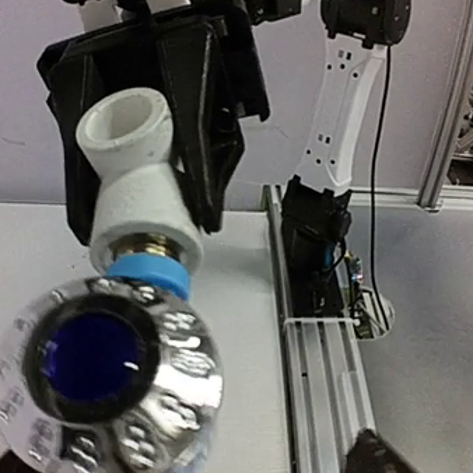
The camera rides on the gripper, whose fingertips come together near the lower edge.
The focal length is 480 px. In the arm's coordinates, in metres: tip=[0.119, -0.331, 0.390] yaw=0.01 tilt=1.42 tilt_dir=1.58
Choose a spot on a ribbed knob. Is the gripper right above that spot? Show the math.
Ribbed knob: pixel (108, 379)
Spot straight below the gripper: (207, 452)
Offset right in the image ≈ -0.017 m
Offset up in the image ≈ -0.003 m
Image right, in the arm's axes = (cos(yaw), sin(yaw)) = (cos(0.01), sin(0.01)) = (1.000, 0.010)
Image up, in the arm's axes = (-sin(yaw), cos(yaw)) = (-0.010, 1.000)
Move = offset right * image right + offset up * image up = -0.017 * (1.000, 0.010) + (-0.003) * (-0.010, 1.000) = (-0.017, -0.003) m
Goal = tip + move = (0.119, -0.331) + (-0.017, -0.003) = (0.102, -0.334) m
Length of the move = sqrt((-0.017)^2 + (-0.003)^2) = 0.017 m
Lined up (within 0.02 m)? 0.017 < 0.02, so yes
